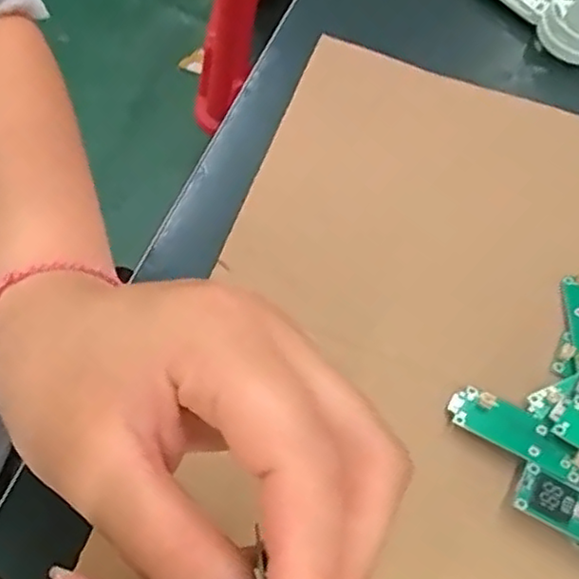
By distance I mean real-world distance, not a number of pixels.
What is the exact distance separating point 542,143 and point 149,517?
28.6cm

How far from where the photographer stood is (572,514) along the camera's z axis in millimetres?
247

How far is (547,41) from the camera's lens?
35.3 cm

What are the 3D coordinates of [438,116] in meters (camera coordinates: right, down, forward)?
(0.076, -0.091, 0.371)

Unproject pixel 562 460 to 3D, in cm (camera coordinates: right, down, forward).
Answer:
(9.9, 6.4, 25.5)

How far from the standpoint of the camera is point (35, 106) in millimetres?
272

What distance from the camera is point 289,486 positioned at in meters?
0.119

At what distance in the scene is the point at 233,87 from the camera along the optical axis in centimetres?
108.6

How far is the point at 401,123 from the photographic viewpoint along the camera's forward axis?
38.9cm

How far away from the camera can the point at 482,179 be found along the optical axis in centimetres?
38.5

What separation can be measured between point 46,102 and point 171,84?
3.309 ft

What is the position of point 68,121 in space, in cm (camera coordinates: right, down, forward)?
(-9.6, -7.2, 28.1)

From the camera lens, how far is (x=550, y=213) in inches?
14.70

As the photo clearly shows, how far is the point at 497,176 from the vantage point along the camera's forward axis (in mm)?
377
